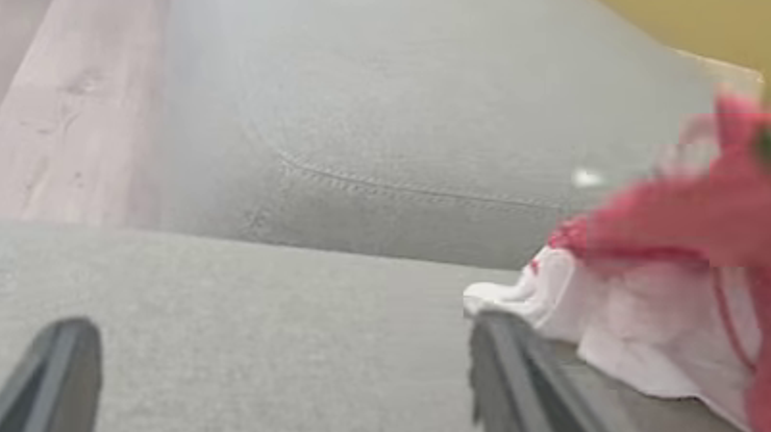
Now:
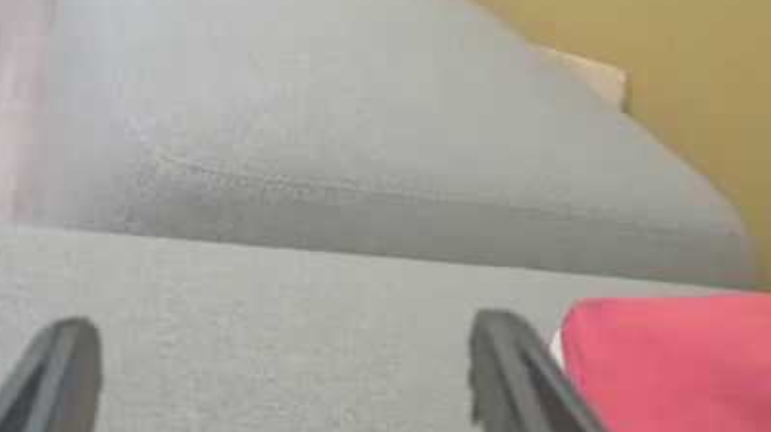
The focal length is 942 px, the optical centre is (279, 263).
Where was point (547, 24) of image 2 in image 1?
[675, 24]
